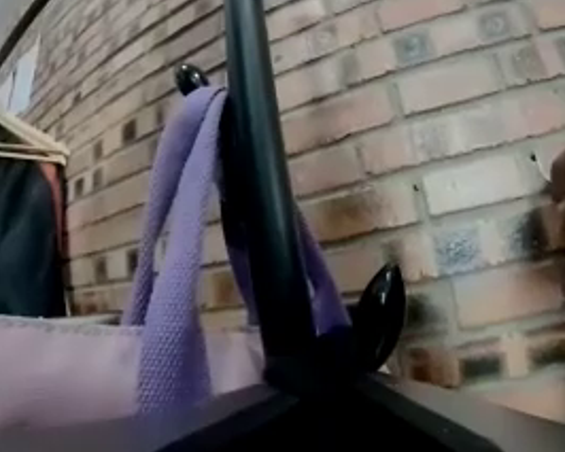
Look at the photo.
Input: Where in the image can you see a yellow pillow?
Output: The camera can't see the yellow pillow from here.
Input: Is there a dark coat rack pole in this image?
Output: yep
